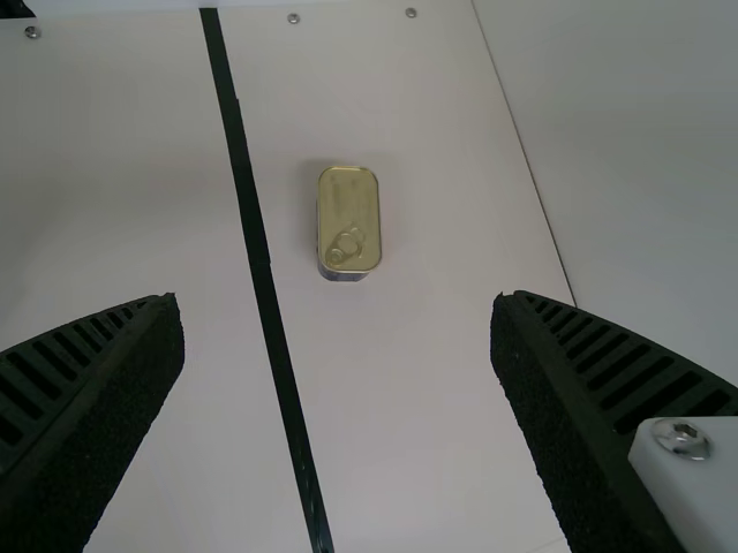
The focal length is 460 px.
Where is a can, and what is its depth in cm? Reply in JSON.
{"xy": [349, 236], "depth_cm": 40.2}
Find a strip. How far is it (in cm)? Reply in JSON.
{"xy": [251, 221], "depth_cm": 43.4}
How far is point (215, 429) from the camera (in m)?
0.382
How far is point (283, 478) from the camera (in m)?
0.382
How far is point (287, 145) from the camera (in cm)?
46.2
